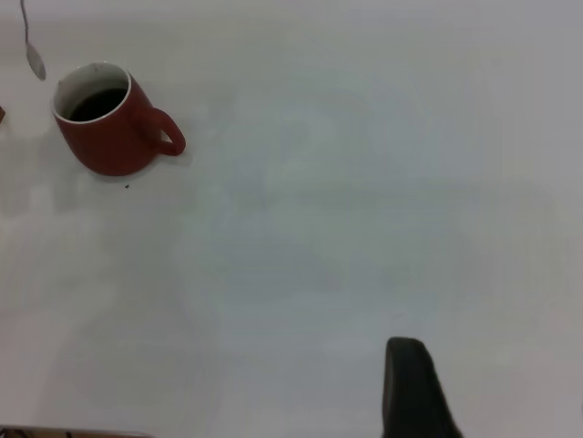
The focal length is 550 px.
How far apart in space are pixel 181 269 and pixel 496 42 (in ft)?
1.45

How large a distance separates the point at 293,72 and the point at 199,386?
1.209 ft

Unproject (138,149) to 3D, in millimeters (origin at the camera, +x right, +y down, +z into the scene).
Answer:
(-151, -76, 570)

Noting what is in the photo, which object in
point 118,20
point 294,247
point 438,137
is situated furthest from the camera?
point 118,20

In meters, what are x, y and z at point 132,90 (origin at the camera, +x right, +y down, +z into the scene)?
(-0.148, -0.127, 0.534)

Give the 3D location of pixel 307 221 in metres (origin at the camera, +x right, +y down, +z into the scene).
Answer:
(0.021, -0.002, 0.546)

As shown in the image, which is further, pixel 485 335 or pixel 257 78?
pixel 257 78

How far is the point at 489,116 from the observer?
0.59 meters

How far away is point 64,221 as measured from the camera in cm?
56.7

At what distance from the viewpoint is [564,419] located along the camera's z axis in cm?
43.9

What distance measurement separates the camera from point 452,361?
18.42 inches

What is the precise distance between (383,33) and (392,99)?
0.345 feet

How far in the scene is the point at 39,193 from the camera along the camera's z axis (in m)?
0.59

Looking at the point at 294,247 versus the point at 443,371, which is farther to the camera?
the point at 294,247

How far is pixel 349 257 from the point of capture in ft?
1.72

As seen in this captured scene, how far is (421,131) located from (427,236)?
127 mm

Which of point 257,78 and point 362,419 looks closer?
point 362,419

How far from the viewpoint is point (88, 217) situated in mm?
567

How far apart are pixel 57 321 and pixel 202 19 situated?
1.342 ft

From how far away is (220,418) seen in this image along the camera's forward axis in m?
0.46

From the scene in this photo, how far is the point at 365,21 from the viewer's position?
2.230 ft

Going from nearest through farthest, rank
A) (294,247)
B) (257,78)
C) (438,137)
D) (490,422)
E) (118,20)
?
(490,422), (294,247), (438,137), (257,78), (118,20)

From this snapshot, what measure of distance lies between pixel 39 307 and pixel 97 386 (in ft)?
0.33
